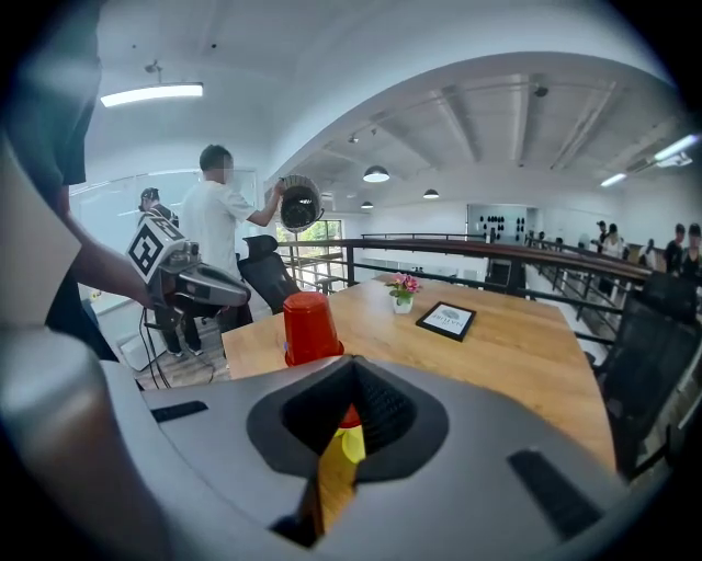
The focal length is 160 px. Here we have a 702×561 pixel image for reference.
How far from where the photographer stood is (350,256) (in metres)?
1.55

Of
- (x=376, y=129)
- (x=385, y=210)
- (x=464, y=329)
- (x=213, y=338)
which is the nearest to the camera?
(x=464, y=329)

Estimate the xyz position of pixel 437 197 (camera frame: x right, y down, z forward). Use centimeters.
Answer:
(279.5, -265.8, 491.7)

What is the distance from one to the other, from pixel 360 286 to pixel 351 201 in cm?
602.6

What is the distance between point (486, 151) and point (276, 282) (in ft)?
18.85

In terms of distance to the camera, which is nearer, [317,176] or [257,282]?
[257,282]

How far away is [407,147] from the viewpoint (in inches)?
136.92

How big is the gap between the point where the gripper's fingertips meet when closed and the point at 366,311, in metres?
0.52

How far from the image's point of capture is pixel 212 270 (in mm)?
231

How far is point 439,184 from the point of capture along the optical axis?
184.79 inches

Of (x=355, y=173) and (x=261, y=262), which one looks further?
(x=355, y=173)

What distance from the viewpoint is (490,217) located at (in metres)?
4.35

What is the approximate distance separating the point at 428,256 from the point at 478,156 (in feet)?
11.46

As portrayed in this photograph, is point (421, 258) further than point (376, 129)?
Yes

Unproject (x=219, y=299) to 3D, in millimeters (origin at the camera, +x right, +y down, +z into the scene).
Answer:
(-175, 30, 182)

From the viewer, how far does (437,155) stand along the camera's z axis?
12.478 ft

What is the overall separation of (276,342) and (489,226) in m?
6.49

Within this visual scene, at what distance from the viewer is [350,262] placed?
5.116 feet

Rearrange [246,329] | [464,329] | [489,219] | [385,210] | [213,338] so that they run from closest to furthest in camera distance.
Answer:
1. [464,329]
2. [246,329]
3. [213,338]
4. [489,219]
5. [385,210]

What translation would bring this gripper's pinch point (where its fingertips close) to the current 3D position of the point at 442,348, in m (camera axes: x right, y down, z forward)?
(0.240, 0.137, 0.279)

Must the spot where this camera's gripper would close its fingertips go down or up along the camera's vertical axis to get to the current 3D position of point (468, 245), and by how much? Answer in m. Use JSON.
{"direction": "up", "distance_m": 0.227}

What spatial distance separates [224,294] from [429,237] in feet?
20.11

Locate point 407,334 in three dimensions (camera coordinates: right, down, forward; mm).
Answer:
(158, 170, 460)

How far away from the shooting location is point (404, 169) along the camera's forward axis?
15.205 ft

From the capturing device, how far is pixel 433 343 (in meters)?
0.41

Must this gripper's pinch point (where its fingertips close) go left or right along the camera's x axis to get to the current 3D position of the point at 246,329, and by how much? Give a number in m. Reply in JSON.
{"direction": "left", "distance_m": 0.365}

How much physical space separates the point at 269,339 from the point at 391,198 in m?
6.42
